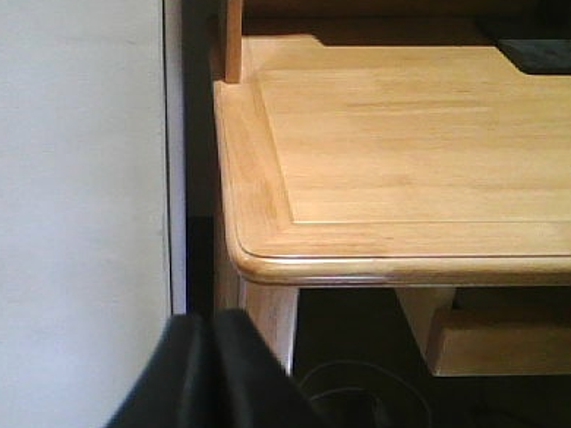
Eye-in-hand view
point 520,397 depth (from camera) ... 139.3 centimeters.
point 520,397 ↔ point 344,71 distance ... 87.6 centimeters.
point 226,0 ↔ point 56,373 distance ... 48.1 centimeters.
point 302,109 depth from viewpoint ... 67.3 centimeters.
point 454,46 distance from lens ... 82.7 centimeters.
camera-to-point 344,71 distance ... 75.3 centimeters.
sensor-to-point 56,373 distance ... 85.0 centimeters.
